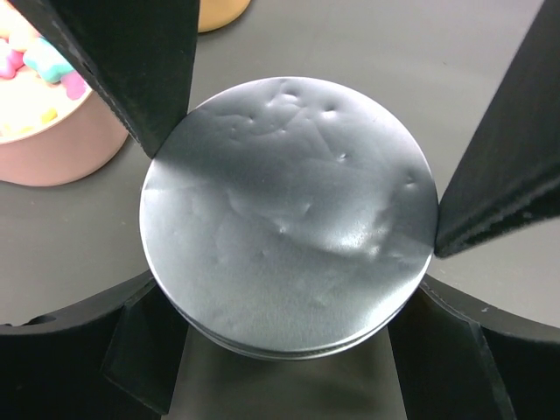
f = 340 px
- the silver disc lid grasp width (inches): 3.1
- the silver disc lid depth estimate (inches): 3.6
